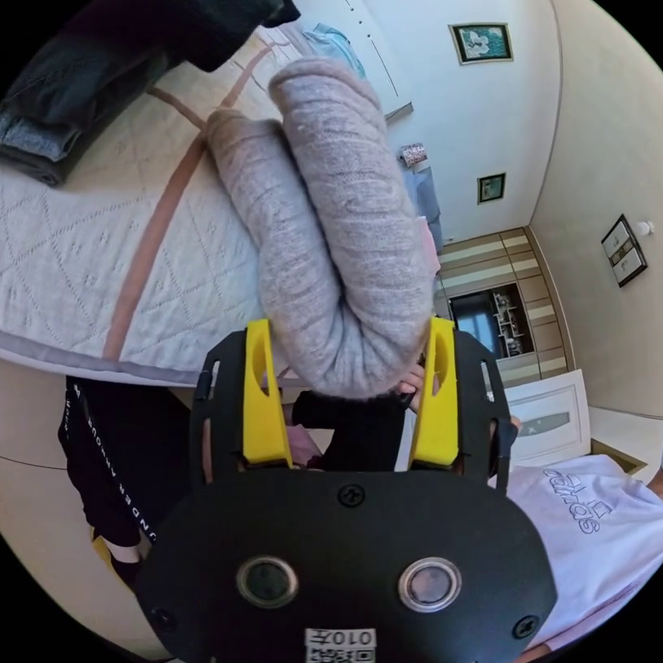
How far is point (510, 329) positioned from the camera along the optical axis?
3530 mm

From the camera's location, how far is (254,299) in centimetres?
19.2

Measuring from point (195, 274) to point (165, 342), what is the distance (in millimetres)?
56

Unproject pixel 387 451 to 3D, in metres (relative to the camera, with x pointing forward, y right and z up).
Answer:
(0.594, 0.157, -0.344)

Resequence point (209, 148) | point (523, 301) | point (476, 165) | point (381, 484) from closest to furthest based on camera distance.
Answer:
point (381, 484)
point (209, 148)
point (476, 165)
point (523, 301)

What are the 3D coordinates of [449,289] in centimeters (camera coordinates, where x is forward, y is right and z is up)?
(403.7, 229.0, 79.3)

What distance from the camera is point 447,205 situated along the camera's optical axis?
3026 mm

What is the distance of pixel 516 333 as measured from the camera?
3.456m

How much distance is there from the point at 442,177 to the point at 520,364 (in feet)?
11.329

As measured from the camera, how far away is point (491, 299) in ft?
12.279

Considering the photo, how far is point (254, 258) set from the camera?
19.0 centimetres

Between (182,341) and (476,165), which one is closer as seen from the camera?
(182,341)

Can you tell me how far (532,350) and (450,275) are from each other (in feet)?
7.127

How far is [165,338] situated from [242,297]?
0.071 meters

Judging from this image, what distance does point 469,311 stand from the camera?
12.905 ft

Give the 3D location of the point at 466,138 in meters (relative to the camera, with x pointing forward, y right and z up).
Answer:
(1.840, 1.618, 2.323)

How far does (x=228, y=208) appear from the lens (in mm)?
162

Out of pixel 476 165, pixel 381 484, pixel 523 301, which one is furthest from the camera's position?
pixel 523 301

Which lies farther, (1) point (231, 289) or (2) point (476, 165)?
(2) point (476, 165)

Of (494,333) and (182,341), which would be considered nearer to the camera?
(182,341)

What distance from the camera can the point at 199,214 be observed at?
13.8cm

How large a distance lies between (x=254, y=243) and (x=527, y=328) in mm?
4838

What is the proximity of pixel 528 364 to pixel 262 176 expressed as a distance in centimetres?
477.7
